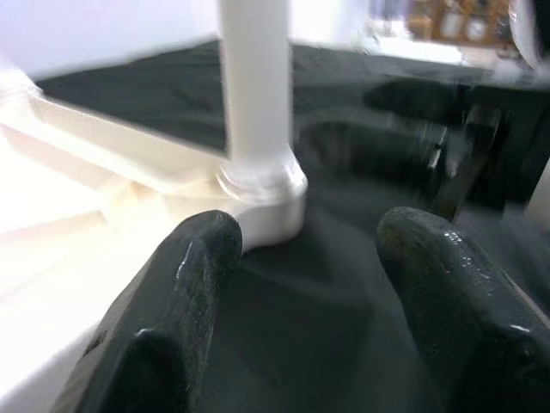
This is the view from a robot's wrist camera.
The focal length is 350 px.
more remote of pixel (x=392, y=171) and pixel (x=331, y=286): pixel (x=331, y=286)
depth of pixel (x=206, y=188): 9.1 inches
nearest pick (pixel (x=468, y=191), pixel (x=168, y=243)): pixel (x=168, y=243)
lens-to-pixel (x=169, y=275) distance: 2.5 inches
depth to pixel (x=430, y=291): 2.8 inches
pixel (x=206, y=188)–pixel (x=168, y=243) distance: 6.3 inches
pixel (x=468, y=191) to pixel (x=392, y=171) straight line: 1.2 inches
